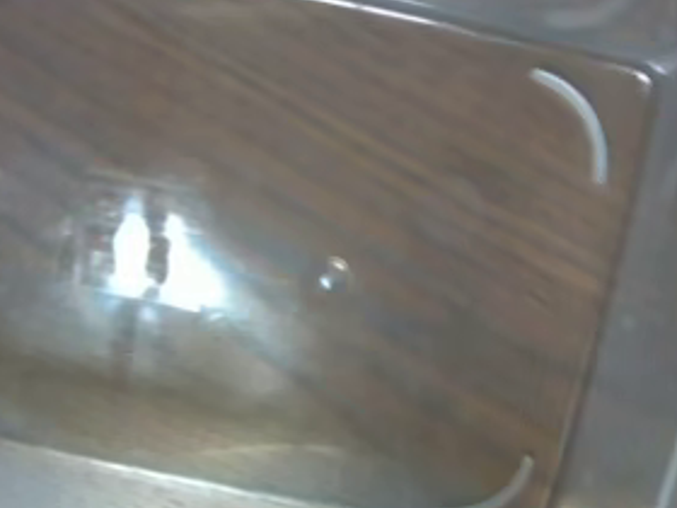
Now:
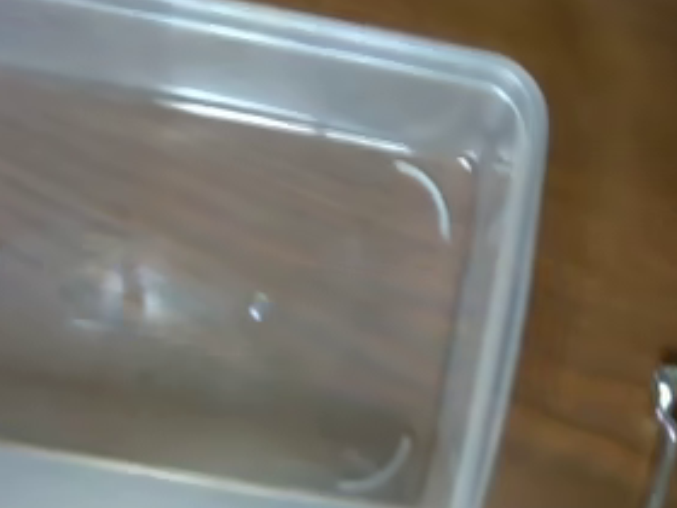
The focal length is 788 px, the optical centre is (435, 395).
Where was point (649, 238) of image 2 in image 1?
out of view
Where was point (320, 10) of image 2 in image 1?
out of view
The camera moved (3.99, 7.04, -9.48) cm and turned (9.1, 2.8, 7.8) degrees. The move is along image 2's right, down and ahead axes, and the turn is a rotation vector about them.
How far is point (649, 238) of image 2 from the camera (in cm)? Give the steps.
Same point in image 1: out of view, so can't triangulate
Estimated depth ≈ 35.4 cm
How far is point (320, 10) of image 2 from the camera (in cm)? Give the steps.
Same point in image 1: out of view, so can't triangulate
Estimated depth ≈ 34.2 cm
